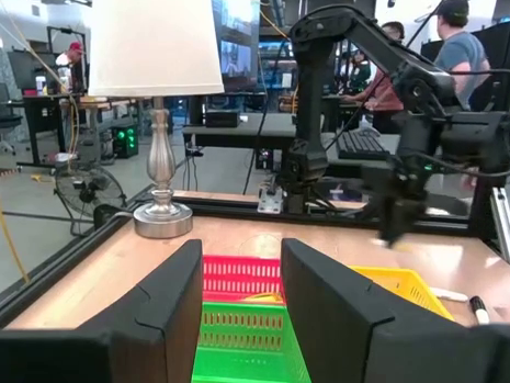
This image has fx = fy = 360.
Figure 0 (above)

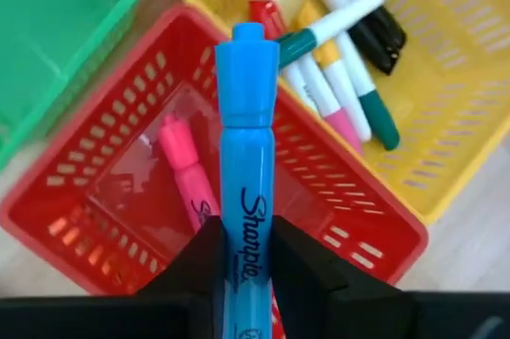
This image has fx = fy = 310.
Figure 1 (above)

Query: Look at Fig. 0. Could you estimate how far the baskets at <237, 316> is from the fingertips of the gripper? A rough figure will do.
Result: 324 mm
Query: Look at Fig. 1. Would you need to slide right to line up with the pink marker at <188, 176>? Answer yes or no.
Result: no
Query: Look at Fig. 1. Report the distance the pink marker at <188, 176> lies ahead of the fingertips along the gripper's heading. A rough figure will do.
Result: 60 mm
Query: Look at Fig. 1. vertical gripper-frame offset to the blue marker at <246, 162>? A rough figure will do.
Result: up 30 mm
